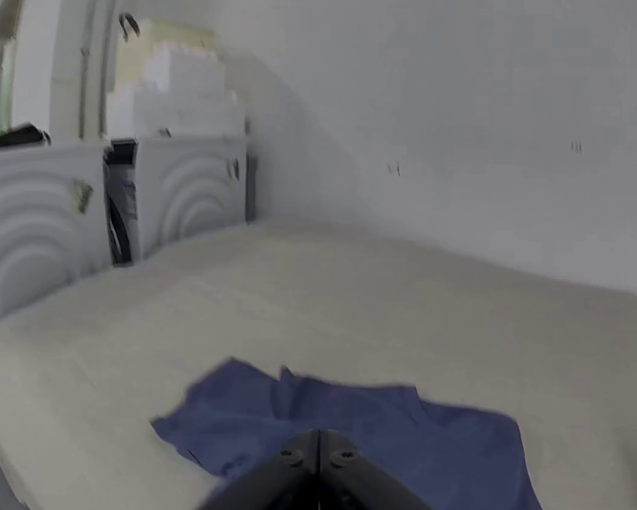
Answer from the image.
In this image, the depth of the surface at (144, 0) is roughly one thousand four hundred sixty-two millimetres.
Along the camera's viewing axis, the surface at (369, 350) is five hundred thirty millimetres out.
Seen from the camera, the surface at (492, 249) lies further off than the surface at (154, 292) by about four hundred sixty-six millimetres.
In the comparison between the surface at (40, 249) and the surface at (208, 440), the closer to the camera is the surface at (208, 440).
